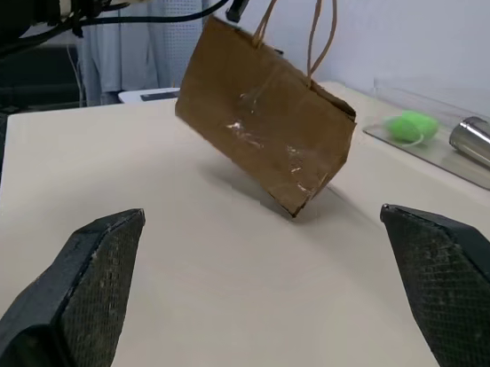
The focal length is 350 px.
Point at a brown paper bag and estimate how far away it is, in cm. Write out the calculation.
Position in the image: (260, 111)
Edge pixels: (204, 29), (347, 153)
Size in pixels = √((347 − 204)² + (153 − 29)²) = 189 px
True size ≈ 20.3 cm
Distance = focal length × true size / size in pixels = 350 × 20.3 / 189 = 37.6 cm
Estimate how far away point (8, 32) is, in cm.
26.6
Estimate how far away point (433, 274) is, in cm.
7.7
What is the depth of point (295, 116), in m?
0.362
